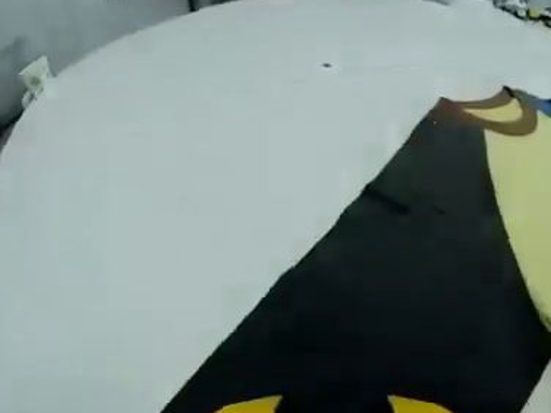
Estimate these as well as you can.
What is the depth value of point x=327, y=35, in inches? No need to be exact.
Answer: about 16 inches
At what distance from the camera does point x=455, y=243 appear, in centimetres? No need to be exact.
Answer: about 15 centimetres
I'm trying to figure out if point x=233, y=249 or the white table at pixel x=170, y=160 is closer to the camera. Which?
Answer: point x=233, y=249
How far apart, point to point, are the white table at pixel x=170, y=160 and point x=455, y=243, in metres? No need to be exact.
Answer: about 0.21 metres
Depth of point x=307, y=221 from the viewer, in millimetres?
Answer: about 177 millimetres
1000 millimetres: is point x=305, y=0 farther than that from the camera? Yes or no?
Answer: no
